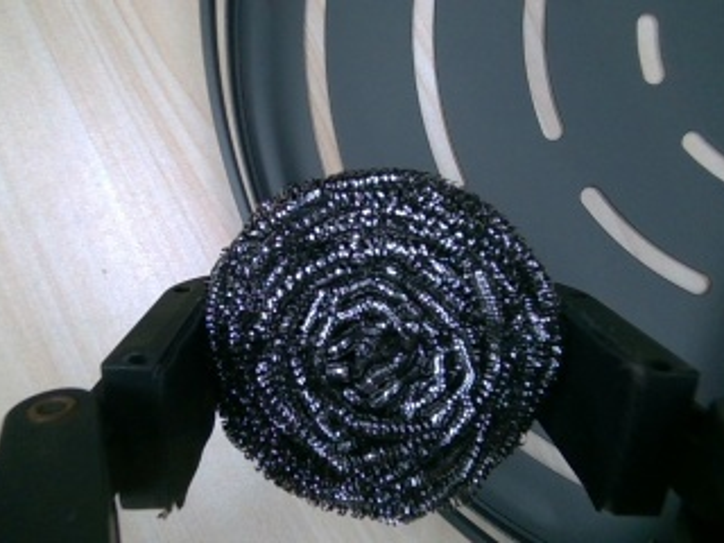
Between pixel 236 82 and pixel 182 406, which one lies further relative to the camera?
pixel 236 82

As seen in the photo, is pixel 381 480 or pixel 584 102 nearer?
pixel 381 480

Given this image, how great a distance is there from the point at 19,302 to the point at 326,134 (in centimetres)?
13.7

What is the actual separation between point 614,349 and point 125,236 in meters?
0.170

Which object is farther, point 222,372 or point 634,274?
point 634,274

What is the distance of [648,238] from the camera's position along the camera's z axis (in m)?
0.186

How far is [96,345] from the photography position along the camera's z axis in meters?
0.184

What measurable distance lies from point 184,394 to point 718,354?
19.3 centimetres

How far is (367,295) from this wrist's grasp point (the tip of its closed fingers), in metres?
0.038

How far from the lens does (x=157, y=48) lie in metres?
0.182

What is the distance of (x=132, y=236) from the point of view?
0.602ft

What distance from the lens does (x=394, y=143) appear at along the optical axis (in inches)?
7.25

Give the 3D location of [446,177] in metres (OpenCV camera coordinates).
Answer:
(0.031, -0.035, 0.184)

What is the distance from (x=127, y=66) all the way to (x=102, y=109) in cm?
1.9

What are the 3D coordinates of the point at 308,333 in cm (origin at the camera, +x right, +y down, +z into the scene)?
(-0.8, 0.9, 7.4)

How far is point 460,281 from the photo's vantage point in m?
0.076

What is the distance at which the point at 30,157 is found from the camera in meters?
0.182

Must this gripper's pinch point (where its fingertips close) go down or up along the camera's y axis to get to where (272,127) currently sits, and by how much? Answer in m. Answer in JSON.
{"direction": "up", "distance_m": 0.060}

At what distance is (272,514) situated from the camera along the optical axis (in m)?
0.187

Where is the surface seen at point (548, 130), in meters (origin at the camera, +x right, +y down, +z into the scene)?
(0.068, -0.052, 0.185)

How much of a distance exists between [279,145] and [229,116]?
0.022m

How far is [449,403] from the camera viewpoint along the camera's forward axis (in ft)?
0.249

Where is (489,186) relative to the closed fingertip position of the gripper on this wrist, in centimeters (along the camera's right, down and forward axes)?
(4.7, -3.8, 7.2)

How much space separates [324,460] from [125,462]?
0.029m

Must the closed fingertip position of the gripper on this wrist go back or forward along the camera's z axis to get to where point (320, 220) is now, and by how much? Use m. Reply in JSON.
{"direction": "back", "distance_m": 0.037}
